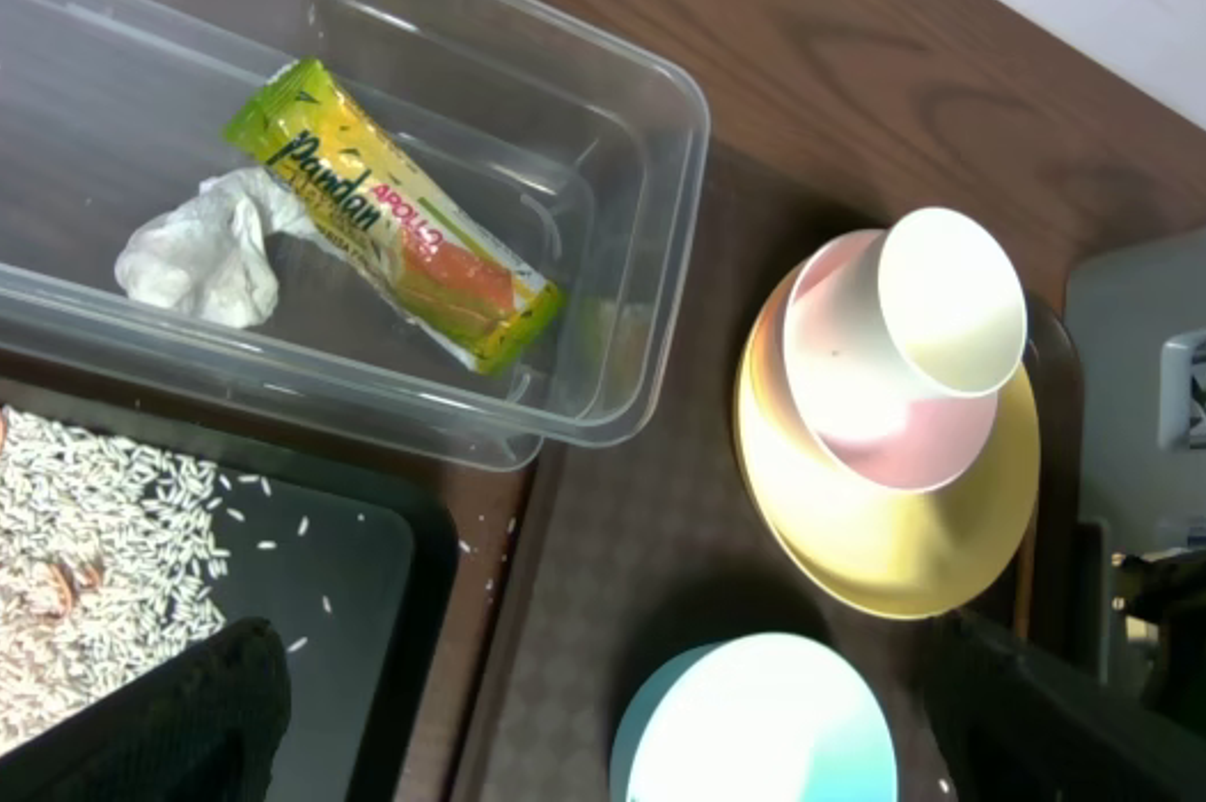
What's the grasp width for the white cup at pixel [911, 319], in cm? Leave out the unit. 9.2
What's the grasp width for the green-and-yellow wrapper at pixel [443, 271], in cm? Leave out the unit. 4.4
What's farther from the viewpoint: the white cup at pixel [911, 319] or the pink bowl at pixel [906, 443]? pink bowl
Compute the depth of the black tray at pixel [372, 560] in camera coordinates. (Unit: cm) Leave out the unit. 28.8
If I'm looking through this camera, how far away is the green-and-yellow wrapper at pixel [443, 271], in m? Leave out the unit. 0.298
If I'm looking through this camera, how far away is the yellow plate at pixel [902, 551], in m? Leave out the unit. 0.373
